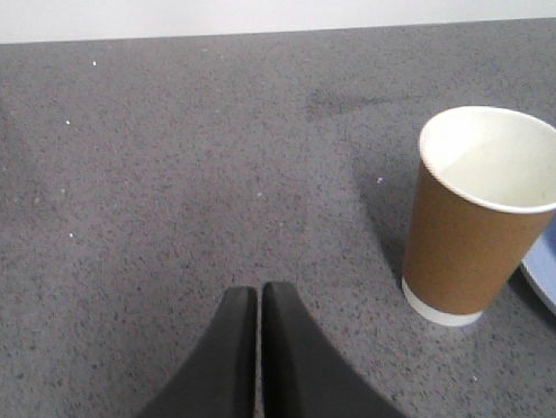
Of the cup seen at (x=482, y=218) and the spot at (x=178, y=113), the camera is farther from the spot at (x=178, y=113).
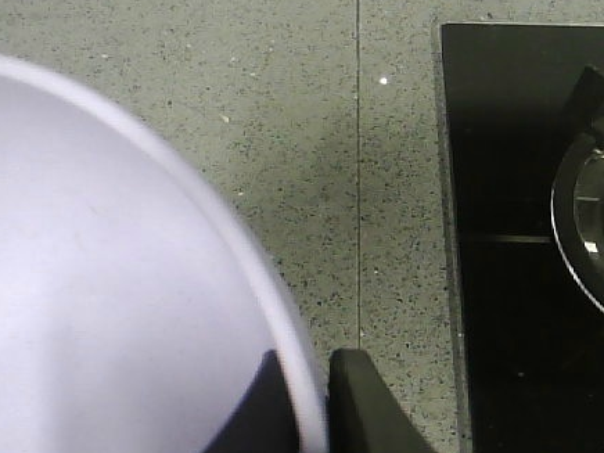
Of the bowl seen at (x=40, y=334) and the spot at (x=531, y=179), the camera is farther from the spot at (x=531, y=179).
